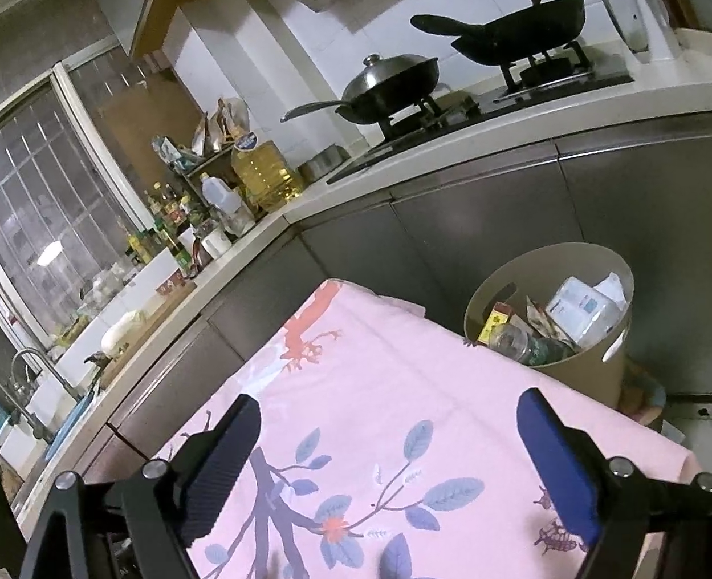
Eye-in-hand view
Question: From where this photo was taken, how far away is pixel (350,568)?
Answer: It's roughly 22 centimetres from the lens.

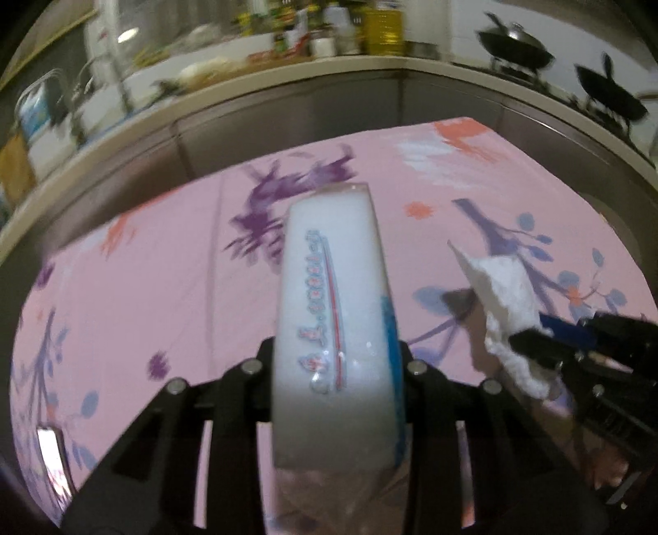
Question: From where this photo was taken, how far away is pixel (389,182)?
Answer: It's roughly 30 centimetres from the lens.

